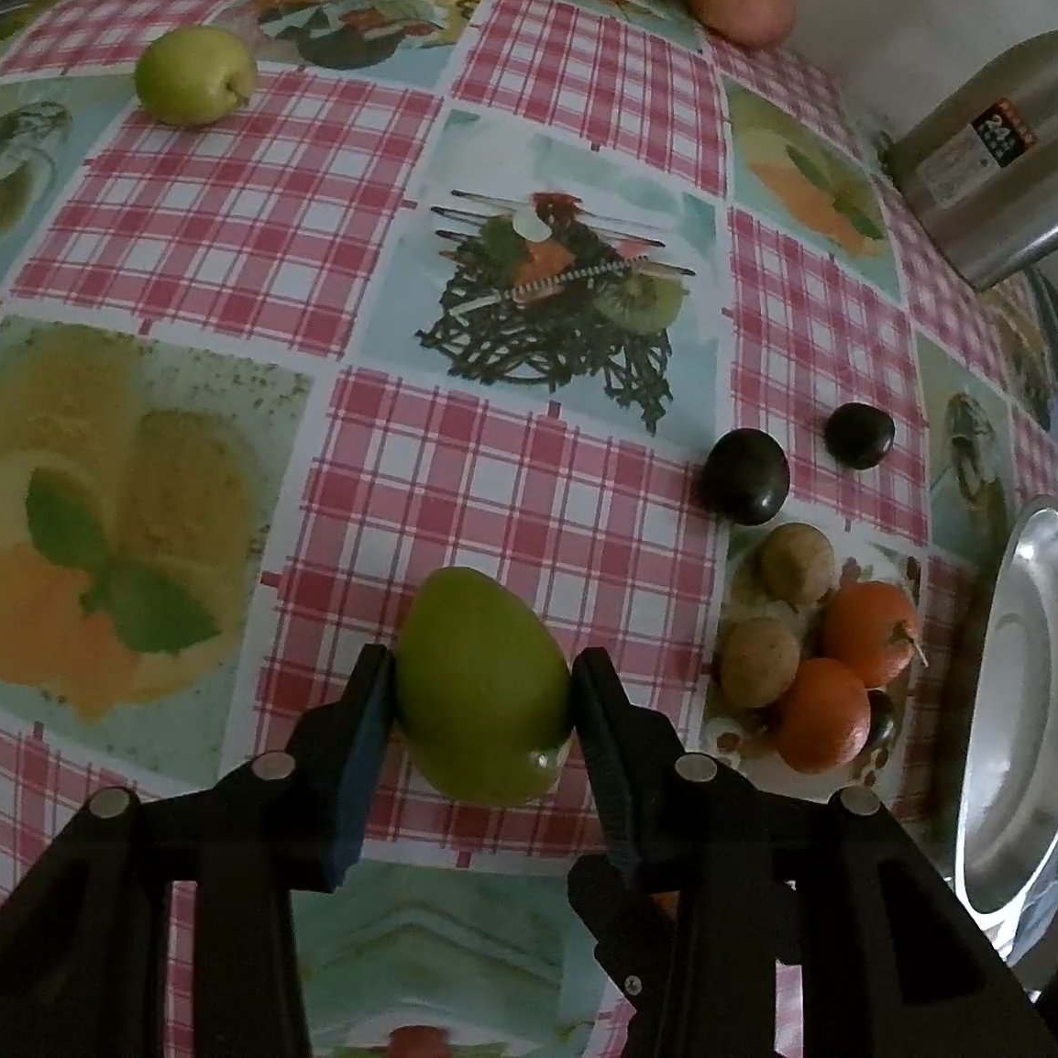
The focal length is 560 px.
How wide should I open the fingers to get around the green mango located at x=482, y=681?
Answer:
0.036 metres.
